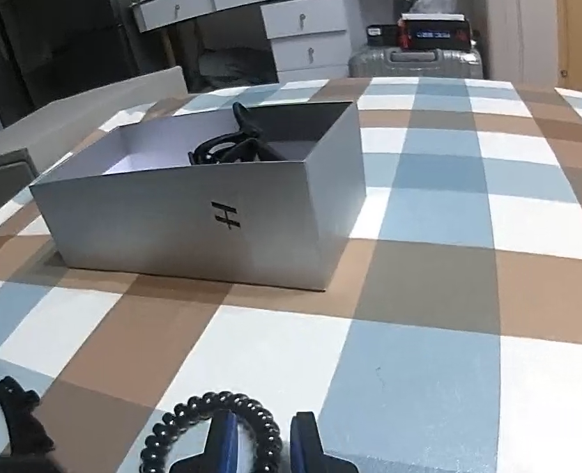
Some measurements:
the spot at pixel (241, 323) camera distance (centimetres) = 19
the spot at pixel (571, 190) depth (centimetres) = 25
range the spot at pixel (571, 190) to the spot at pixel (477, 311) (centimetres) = 15
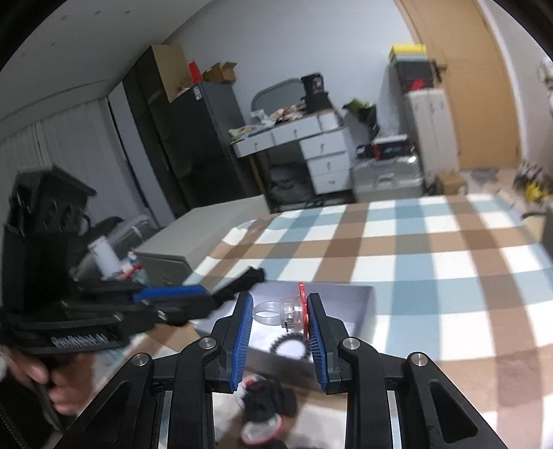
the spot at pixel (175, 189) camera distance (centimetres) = 261
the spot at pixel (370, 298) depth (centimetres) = 19
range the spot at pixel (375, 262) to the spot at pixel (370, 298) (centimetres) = 16
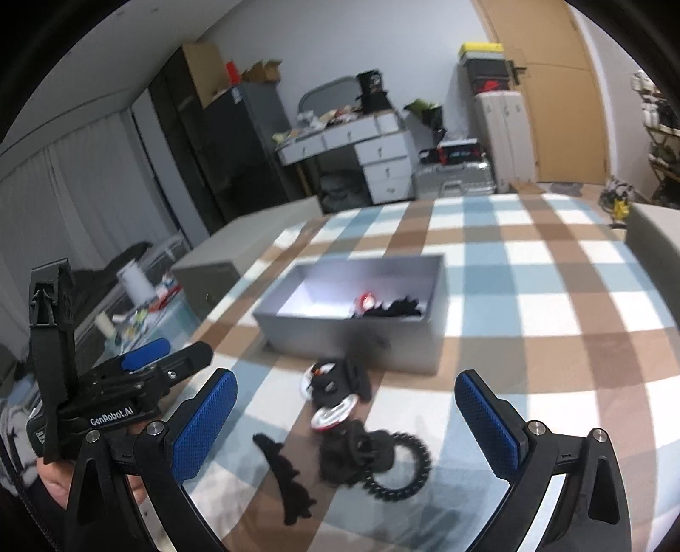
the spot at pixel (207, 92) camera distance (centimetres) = 160
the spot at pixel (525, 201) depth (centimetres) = 42
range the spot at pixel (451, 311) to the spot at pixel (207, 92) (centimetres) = 270
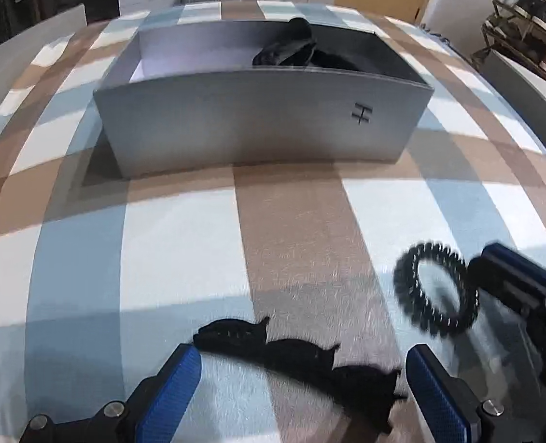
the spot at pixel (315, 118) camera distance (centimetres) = 15
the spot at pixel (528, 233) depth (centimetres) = 17
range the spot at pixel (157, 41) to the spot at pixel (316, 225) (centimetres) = 18
